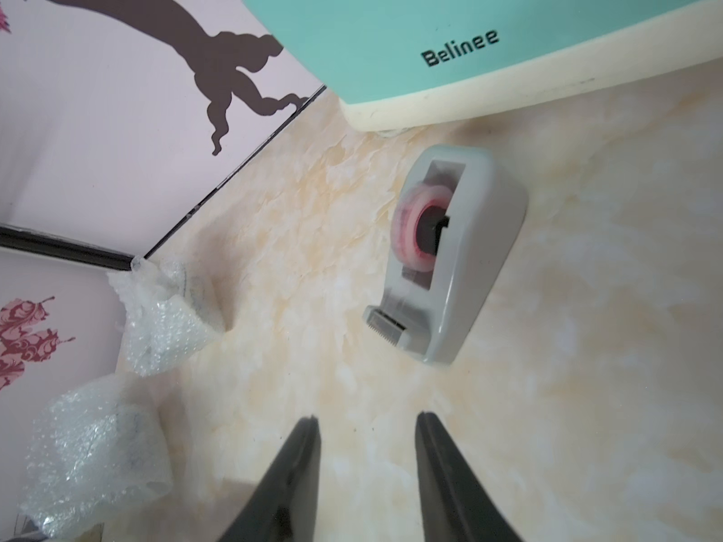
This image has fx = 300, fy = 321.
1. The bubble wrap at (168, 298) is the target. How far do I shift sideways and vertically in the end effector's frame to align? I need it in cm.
21.6cm to the left / 9.0cm down
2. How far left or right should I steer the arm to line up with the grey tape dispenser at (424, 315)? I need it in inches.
1.2in to the right
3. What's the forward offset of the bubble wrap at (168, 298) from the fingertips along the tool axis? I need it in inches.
8.3in
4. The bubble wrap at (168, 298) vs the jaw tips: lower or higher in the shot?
higher
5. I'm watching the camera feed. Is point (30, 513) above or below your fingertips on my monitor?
below
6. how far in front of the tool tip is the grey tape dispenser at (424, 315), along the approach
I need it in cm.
8.3cm
